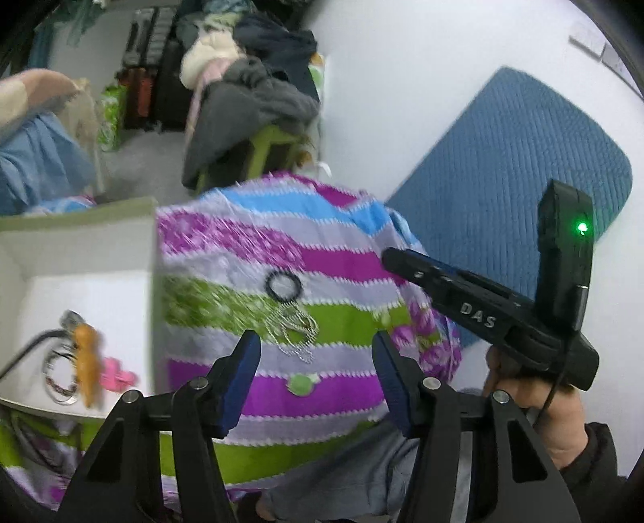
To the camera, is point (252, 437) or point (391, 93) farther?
point (391, 93)

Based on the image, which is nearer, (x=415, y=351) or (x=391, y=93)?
(x=415, y=351)

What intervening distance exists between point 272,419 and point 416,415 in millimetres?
192

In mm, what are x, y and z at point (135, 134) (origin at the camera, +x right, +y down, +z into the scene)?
(-1123, -842, 1051)

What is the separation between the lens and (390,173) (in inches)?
22.92

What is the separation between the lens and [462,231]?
1.261 feet

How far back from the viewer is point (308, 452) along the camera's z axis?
210 mm

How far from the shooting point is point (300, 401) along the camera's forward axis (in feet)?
0.769

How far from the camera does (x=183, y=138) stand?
3.912 feet

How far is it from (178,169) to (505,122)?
4.199 feet

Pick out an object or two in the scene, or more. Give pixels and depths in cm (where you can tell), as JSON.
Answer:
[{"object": "blue quilted cushion", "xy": [511, 173], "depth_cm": 29.6}, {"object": "white box", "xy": [76, 289]}, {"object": "silver chain necklace", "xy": [293, 331]}, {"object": "orange clip", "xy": [87, 359]}, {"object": "black beaded bracelet", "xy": [283, 285]}, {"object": "striped cloth", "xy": [346, 265], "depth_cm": 40.4}]

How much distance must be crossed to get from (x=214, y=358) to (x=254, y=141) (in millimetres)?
630

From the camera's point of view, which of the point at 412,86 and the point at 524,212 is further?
the point at 412,86

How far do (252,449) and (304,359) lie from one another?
11.8 cm

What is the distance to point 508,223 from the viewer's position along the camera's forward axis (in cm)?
31.1

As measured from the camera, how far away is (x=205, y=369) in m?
0.207

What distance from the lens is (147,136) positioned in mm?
1085

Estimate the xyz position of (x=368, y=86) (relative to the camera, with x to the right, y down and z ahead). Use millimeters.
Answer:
(163, -571, 605)
